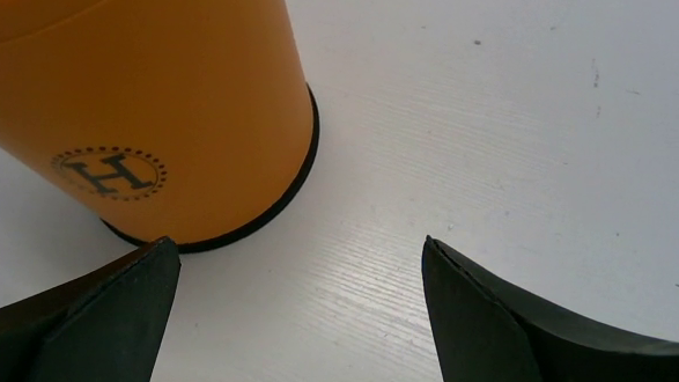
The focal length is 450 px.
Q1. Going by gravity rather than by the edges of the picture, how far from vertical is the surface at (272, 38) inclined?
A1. approx. 1°

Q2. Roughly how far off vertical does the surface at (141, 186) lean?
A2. approx. 1°

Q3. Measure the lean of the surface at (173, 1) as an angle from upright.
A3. approx. 1°

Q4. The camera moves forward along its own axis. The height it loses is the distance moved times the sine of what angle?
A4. approx. 64°

